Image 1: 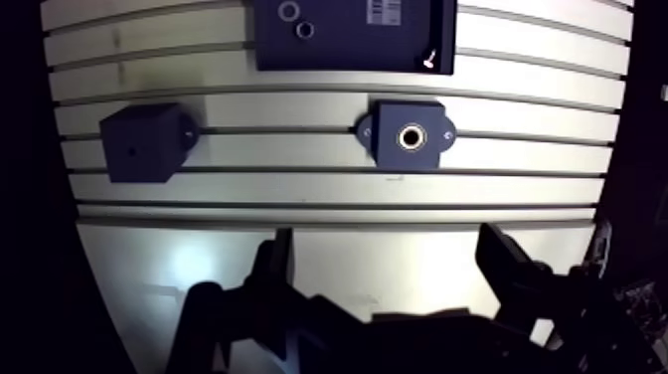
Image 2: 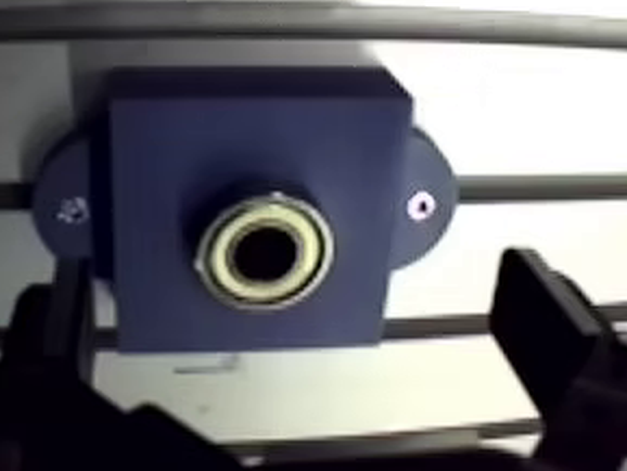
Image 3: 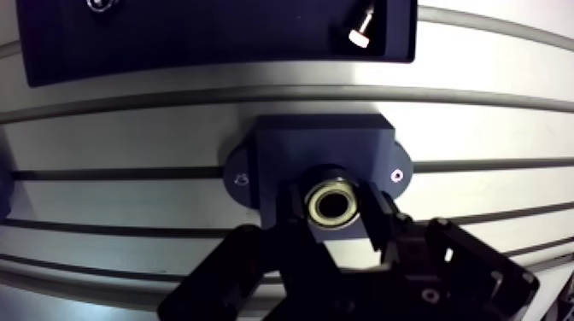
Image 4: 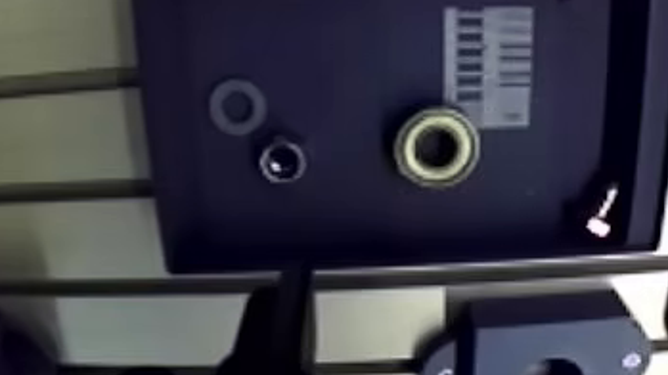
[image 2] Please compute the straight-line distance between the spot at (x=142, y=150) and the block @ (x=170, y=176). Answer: About 0.4 in.
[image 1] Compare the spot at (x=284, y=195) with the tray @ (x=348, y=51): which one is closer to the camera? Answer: The tray @ (x=348, y=51), it seems.
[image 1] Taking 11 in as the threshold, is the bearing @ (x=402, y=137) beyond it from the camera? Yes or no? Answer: yes
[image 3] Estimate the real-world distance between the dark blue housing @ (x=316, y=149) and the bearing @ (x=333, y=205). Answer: ~1.3 in
